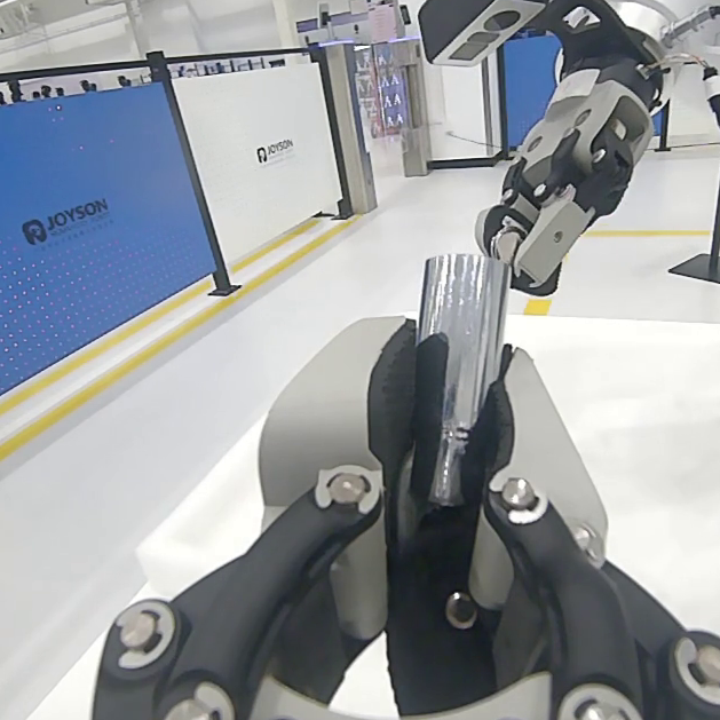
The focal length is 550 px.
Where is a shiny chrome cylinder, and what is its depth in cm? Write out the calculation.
Pixel: (463, 301)
Edges: (441, 504), (469, 254)
Size in the image = √((469 - 441)² + (504 - 254)²) = 252 px
Actual size ≈ 5.2 cm
Depth = focal length · actual size / size in the image = 550 · 5.2 / 252 = 11.3 cm
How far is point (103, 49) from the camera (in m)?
5.471
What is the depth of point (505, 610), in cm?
8.7
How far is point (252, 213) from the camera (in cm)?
322.0
